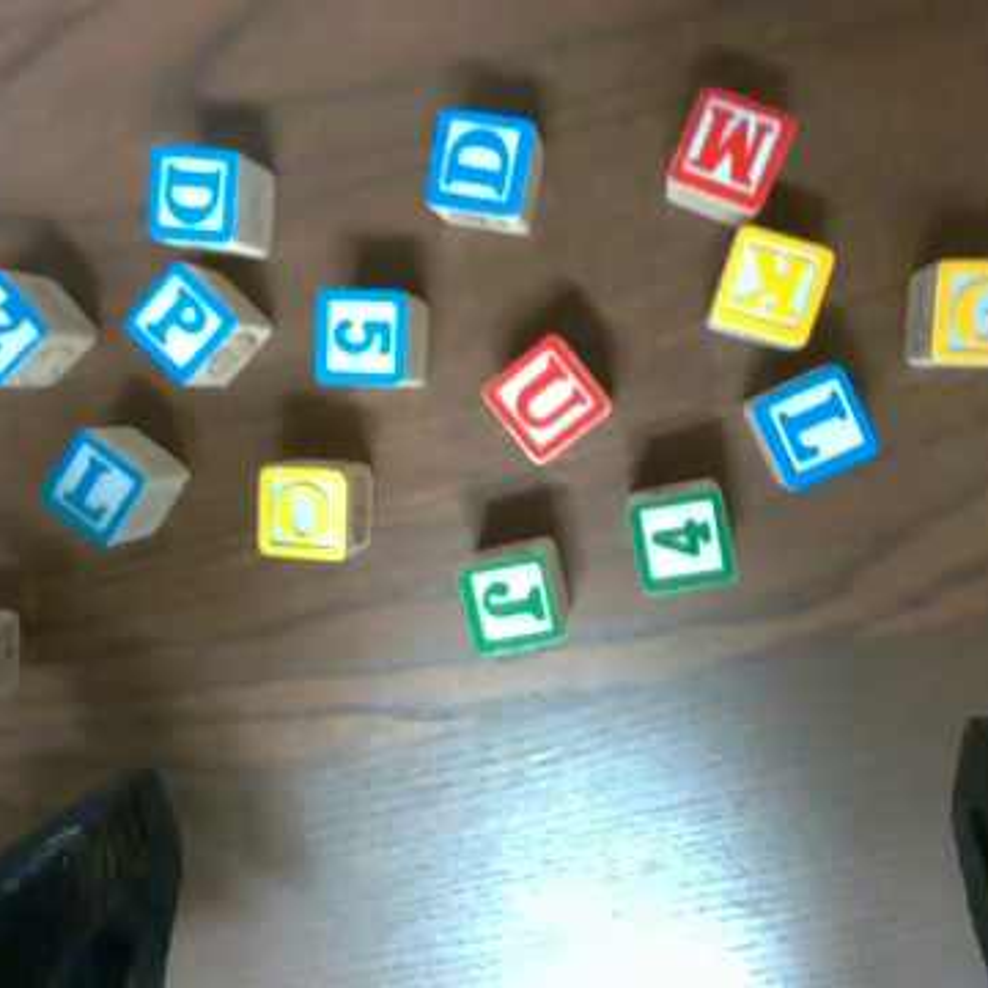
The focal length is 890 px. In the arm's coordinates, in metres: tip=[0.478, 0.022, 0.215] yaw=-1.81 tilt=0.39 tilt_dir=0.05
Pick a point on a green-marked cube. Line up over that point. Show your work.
Green-marked cube: at (684, 544)
Spot straight below the gripper: (613, 555)
Offset right in the picture ≈ 0.024 m
Offset up in the picture ≈ 0.008 m
Picture right, in the arm's axes = (cos(yaw), sin(yaw)) = (cos(-1.81), sin(-1.81)) = (-0.237, -0.972)
Picture up, in the arm's axes = (-sin(yaw), cos(yaw)) = (0.972, -0.237)
Move = offset right × picture right + offset up × picture up = 0.024 × (-0.237, -0.972) + 0.008 × (0.972, -0.237) = (0.002, -0.025) m
Target = tip + move = (0.478, 0.022) + (0.002, -0.025) = (0.480, -0.003) m
Length of the move = √(0.002² + (-0.025)²) = 0.025 m
Lined up before moving (within 0.02 m)? 0.025 ≥ 0.02, so no
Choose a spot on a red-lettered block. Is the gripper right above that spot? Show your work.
Red-lettered block: at (550, 402)
Spot straight below the gripper: (613, 555)
Offset right in the picture ≈ -0.019 m
Offset up in the picture ≈ 0.053 m
Picture right, in the arm's axes = (cos(yaw), sin(yaw)) = (cos(-1.81), sin(-1.81)) = (-0.237, -0.972)
Picture up, in the arm's axes = (-sin(yaw), cos(yaw)) = (0.972, -0.237)
Move = offset right × picture right + offset up × picture up = -0.019 × (-0.237, -0.972) + 0.053 × (0.972, -0.237) = (0.056, 0.006) m
Target = tip + move = (0.478, 0.022) + (0.056, 0.006) = (0.534, 0.028) m
Length of the move = √(0.056² + 0.006²) = 0.056 m
Lined up (within 0.02 m)? 0.056 ≥ 0.02, so no
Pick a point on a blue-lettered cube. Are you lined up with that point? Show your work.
Blue-lettered cube: at (481, 193)
Spot straight below the gripper: (613, 555)
Offset right in the picture ≈ -0.040 m
Offset up in the picture ≈ 0.118 m
Picture right, in the arm's axes = (cos(yaw), sin(yaw)) = (cos(-1.81), sin(-1.81)) = (-0.237, -0.972)
Picture up, in the arm's axes = (-sin(yaw), cos(yaw)) = (0.972, -0.237)
Move = offset right × picture right + offset up × picture up = -0.040 × (-0.237, -0.972) + 0.118 × (0.972, -0.237) = (0.124, 0.011) m
Target = tip + move = (0.478, 0.022) + (0.124, 0.011) = (0.602, 0.033) m
Length of the move = √(0.124² + 0.011²) = 0.124 m
Lined up (within 0.02 m)? 0.124 ≥ 0.02, so no
